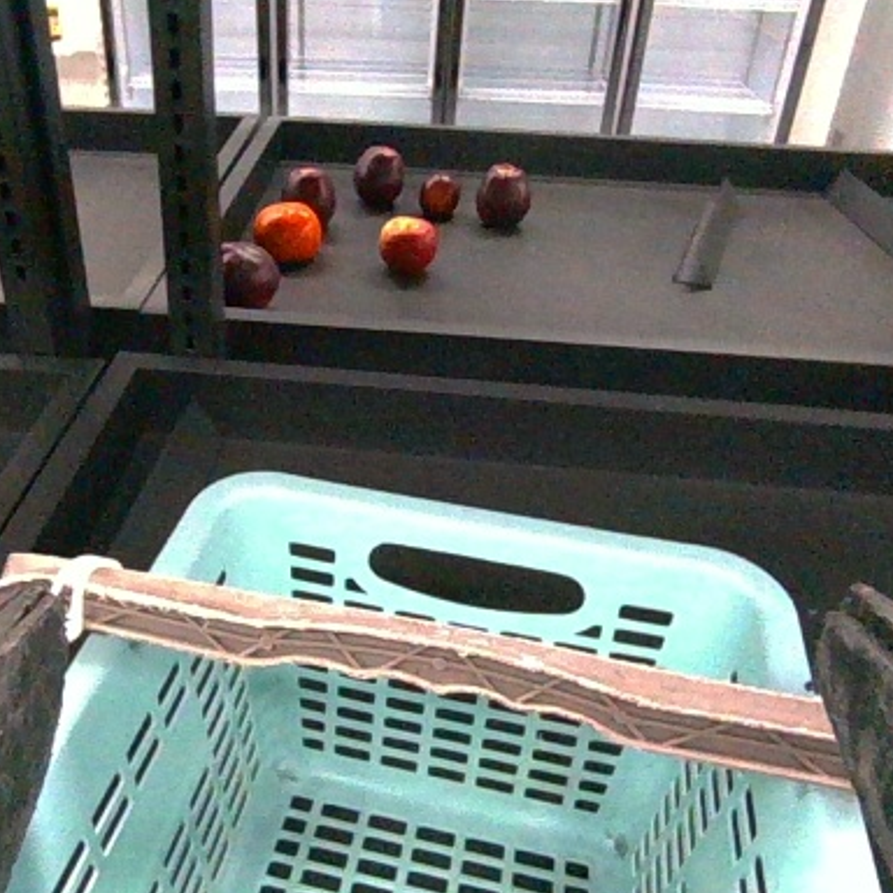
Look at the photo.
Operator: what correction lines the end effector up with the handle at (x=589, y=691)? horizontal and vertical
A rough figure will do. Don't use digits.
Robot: Right by six centimetres and down by thirteen centimetres.
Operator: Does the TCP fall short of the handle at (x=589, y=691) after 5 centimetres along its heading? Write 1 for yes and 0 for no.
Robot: 1
